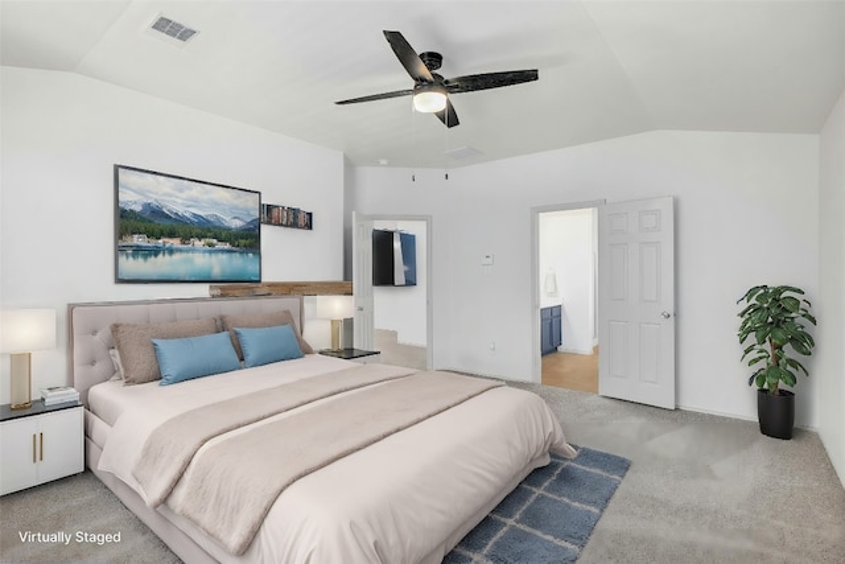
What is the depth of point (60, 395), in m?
2.756
